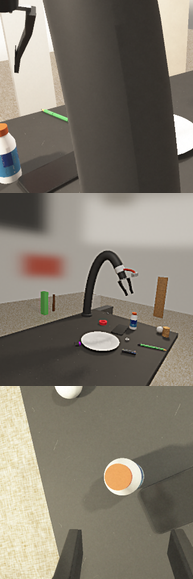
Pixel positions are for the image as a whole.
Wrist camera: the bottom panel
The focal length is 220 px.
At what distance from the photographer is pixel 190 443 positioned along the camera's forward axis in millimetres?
326

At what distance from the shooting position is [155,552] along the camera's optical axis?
34.4 centimetres

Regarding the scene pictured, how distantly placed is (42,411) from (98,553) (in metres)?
0.257

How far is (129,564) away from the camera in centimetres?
35.5

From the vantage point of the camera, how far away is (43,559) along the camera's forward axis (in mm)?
1399

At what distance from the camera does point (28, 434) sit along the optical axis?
1.397 meters

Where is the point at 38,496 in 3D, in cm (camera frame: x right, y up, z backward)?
(-35.5, -8.7, -139.3)

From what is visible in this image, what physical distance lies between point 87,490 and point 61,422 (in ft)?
0.402

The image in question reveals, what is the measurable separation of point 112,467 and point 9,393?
1404 mm

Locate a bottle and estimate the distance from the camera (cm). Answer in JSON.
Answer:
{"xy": [123, 477], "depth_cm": 24.3}

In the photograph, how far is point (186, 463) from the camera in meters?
0.328

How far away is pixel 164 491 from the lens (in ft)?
1.081

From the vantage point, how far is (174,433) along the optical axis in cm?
33.1

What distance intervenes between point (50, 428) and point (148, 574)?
0.946ft

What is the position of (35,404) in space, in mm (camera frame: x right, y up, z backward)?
(-105, 133, -389)
